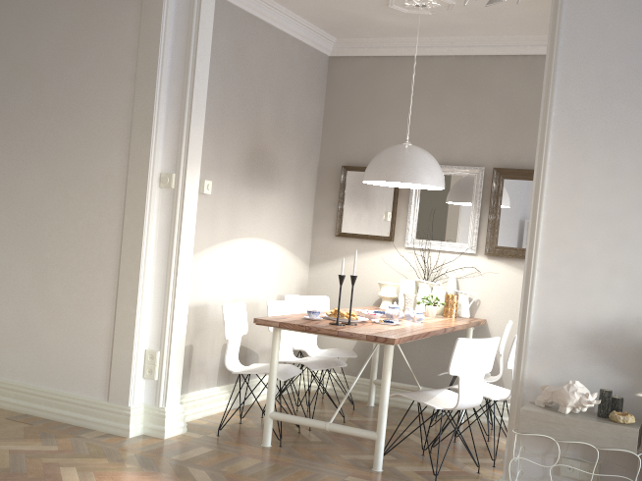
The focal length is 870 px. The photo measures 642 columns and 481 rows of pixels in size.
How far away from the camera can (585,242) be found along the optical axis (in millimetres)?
4076

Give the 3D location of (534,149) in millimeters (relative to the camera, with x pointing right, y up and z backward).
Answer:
(1518, 645, -6300)

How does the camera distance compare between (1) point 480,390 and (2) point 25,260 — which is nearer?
(1) point 480,390

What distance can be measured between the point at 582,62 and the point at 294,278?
126 inches

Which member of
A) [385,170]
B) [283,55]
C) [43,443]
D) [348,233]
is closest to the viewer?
[43,443]

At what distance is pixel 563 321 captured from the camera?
4104mm

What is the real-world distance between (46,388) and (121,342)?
25.4 inches

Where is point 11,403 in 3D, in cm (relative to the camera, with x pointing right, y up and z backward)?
(-191, -101, -526)

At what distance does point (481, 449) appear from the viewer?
551cm

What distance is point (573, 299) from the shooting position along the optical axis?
4089 mm

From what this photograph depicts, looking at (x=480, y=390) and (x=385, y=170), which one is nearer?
(x=480, y=390)

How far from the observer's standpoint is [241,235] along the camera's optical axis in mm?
5955

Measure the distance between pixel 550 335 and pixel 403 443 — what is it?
1.66m

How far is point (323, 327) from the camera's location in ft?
15.7

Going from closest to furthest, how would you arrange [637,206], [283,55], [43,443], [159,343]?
[637,206]
[43,443]
[159,343]
[283,55]

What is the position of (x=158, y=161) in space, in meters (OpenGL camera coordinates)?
(-0.94, 0.46, -4.99)

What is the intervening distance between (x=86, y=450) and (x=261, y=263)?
2.11 m

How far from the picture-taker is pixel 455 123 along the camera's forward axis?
654 centimetres

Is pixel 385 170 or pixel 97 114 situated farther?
pixel 385 170

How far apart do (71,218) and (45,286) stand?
454mm

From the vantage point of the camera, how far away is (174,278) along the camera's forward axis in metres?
5.00

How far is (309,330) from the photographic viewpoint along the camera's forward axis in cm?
479

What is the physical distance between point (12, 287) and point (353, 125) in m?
2.92
